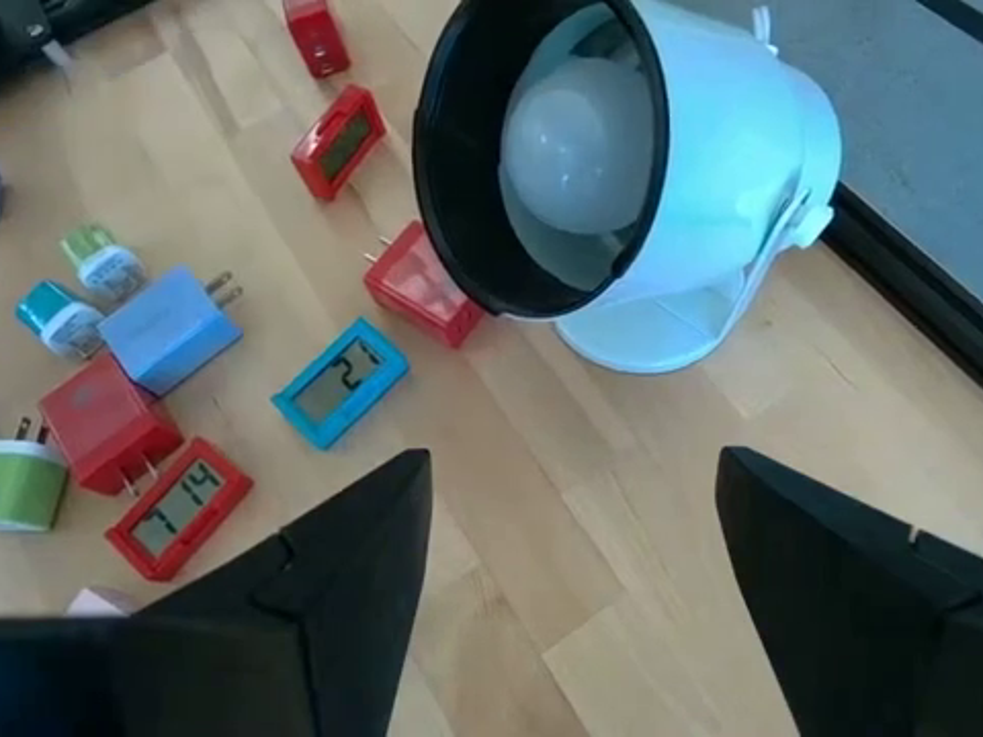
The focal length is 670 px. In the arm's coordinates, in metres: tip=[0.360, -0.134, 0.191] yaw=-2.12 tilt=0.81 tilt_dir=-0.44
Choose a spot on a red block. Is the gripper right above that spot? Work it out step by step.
Red block: pixel (115, 430)
Where the gripper would land: (599, 607)
Error right in the picture ≈ -0.232 m
Error up in the picture ≈ 0.082 m
Picture right, in the arm's axes = (cos(yaw), sin(yaw)) = (cos(-2.12), sin(-2.12)) = (-0.522, -0.853)
Picture up, in the arm's axes = (-sin(yaw), cos(yaw)) = (0.853, -0.522)
Move = error right · picture right + error up · picture up = -0.232 · (-0.522, -0.853) + 0.082 · (0.853, -0.522) = (0.191, 0.155) m
New position = tip + move = (0.360, -0.134) + (0.191, 0.155) = (0.551, 0.021) m
Distance to move = √(0.191² + 0.155²) = 0.246 m
Lined up (within 0.02 m)? 0.246 ≥ 0.02, so no
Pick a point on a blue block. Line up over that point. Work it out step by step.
Blue block: pixel (164, 334)
Where the gripper would land: (599, 607)
Error right in the picture ≈ -0.217 m
Error up in the picture ≈ 0.133 m
Picture right, in the arm's axes = (cos(yaw), sin(yaw)) = (cos(-2.12), sin(-2.12)) = (-0.522, -0.853)
Picture up, in the arm's axes = (-sin(yaw), cos(yaw)) = (0.853, -0.522)
Move = error right · picture right + error up · picture up = -0.217 · (-0.522, -0.853) + 0.133 · (0.853, -0.522) = (0.227, 0.116) m
New position = tip + move = (0.360, -0.134) + (0.227, 0.116) = (0.587, -0.018) m
Distance to move = √(0.227² + 0.116²) = 0.255 m
Lined up before moving (within 0.02 m)? 0.255 ≥ 0.02, so no
